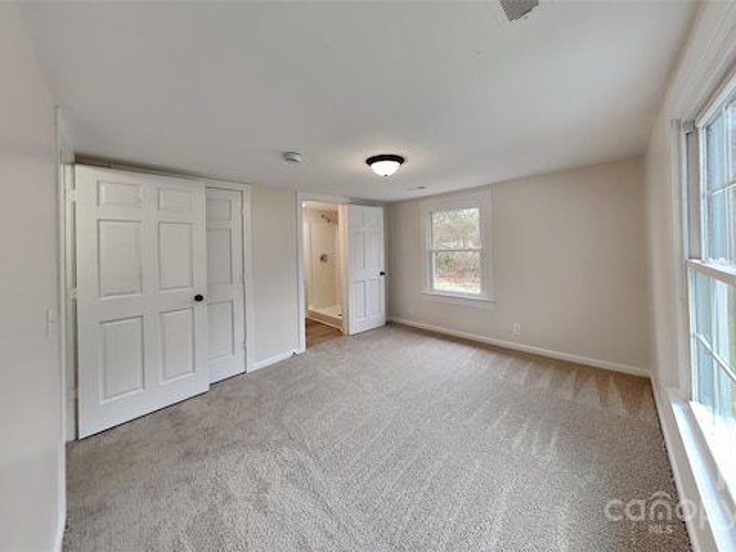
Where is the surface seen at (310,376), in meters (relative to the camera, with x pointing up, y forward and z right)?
(-1.00, 3.23, -0.55)

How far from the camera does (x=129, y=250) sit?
2589mm

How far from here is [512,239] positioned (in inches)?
144

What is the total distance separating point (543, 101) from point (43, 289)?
97.1 inches

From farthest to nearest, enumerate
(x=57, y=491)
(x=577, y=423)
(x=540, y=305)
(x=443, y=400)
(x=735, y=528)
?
(x=540, y=305) > (x=443, y=400) > (x=577, y=423) > (x=57, y=491) > (x=735, y=528)

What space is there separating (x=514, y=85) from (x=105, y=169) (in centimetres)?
280

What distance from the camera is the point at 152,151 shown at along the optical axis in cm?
246

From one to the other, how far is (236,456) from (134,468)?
563mm

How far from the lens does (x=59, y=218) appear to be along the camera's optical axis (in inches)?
65.6

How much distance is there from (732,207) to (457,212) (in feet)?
10.5

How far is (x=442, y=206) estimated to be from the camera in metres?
4.36

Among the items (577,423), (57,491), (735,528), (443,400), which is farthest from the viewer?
(443,400)

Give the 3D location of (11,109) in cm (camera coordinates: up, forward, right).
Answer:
(50, 104, -107)

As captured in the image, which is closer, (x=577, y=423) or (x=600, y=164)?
(x=577, y=423)

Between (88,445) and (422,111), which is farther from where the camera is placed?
(88,445)

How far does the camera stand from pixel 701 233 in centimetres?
147

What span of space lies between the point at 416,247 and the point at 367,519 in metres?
3.71

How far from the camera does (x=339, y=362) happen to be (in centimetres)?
355

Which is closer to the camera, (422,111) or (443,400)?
(422,111)

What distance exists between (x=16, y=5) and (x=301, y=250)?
297 cm

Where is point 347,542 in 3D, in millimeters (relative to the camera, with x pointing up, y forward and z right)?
(-1138, 1374, -78)

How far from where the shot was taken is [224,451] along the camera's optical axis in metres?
2.06

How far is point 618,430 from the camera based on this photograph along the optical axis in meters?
2.00
